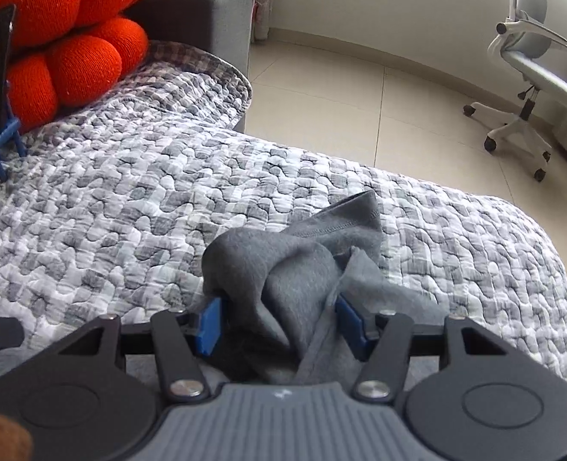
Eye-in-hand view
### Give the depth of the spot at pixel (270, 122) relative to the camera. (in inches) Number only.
43.2

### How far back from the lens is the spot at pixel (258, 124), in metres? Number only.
1.078

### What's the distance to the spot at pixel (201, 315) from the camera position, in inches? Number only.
3.8

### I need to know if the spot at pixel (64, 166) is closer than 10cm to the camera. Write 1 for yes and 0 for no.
0

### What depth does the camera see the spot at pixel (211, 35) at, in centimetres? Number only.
45.5

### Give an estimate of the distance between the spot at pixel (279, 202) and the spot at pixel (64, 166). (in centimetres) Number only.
22.4

